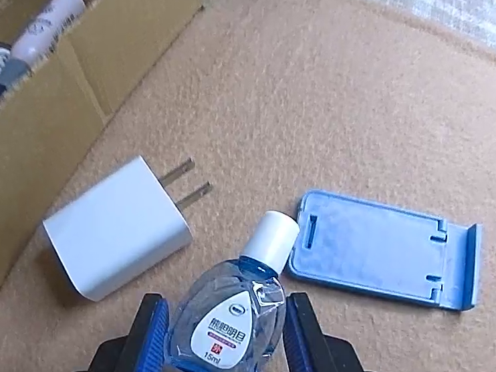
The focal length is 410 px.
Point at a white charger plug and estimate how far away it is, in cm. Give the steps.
Location: (115, 243)
Endpoints: (105, 178), (159, 262)
Span in pixels = sqrt((159 - 105)^2 + (262 - 178)^2) = 100 px
Physical span ≈ 3.7 cm
Distance from the camera = focal length * physical span / span in pixels = 410 * 3.7 / 100 = 15.2 cm
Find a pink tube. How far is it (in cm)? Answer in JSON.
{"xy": [45, 26], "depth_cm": 17.9}
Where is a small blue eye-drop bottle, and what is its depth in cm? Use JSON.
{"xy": [232, 323], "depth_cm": 11.1}
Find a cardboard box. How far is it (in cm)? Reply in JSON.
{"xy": [115, 49], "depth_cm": 15.8}
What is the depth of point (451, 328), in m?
0.140
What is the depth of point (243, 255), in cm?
12.7
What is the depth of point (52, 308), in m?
0.155
